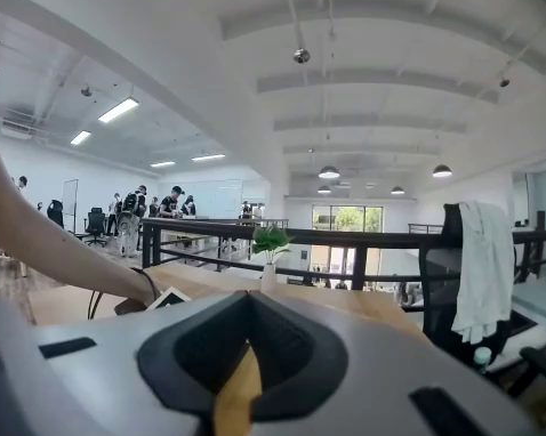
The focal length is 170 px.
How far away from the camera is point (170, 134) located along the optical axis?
4.042 m

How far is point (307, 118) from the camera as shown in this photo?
3973 millimetres

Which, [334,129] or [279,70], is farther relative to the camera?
[334,129]

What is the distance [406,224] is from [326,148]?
4253 mm

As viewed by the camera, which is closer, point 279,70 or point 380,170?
point 279,70

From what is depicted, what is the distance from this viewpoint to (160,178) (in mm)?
5429

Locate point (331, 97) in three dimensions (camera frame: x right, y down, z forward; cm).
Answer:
(131.7, -251.9, 314.4)

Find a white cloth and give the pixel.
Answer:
(483, 263)

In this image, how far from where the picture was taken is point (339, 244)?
0.862 m

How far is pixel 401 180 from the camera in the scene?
574.0 cm

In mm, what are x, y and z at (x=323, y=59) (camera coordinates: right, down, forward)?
(927, -2571, 2184)

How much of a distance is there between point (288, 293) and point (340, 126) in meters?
4.480

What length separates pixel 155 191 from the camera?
5315mm

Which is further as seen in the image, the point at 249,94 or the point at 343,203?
the point at 343,203

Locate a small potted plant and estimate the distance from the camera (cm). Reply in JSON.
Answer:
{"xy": [270, 243], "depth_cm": 64.1}

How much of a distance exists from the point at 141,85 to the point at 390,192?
24.028 feet

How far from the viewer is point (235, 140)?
2.484 meters

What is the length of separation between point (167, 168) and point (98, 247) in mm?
3500

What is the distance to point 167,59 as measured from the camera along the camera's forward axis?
993mm
